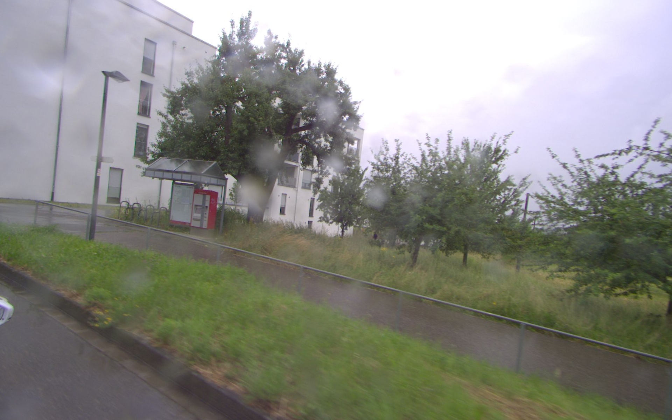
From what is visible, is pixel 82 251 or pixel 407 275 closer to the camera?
pixel 82 251

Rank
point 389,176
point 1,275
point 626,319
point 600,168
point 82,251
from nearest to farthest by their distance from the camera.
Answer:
point 82,251 < point 626,319 < point 600,168 < point 389,176 < point 1,275

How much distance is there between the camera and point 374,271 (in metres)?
11.6

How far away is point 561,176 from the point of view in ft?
41.9

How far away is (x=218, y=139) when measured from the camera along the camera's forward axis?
603 inches

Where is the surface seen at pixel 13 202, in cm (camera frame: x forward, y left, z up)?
(1842, 1731, 89)

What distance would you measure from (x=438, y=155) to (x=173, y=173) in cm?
1071

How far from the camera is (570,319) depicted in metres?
9.46

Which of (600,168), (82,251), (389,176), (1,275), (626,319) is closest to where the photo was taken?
(82,251)

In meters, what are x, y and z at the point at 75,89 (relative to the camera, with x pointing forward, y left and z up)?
(21.84, 16.59, 7.94)

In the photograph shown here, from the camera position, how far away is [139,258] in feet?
19.5

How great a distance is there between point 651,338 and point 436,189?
8.33m

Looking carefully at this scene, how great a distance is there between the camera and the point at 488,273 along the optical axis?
17813 mm

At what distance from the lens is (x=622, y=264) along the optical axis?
10.6 m

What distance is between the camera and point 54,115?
69.3ft

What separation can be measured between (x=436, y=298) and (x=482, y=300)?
162 cm

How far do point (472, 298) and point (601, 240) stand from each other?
5.74 meters

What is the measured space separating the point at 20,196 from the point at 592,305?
2879cm

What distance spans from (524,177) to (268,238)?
16061 millimetres

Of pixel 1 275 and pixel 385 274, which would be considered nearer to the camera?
pixel 385 274

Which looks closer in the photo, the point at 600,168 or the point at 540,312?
the point at 540,312

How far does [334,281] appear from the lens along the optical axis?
10855mm

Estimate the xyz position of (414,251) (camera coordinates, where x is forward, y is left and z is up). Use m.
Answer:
(15.07, -3.38, -1.33)
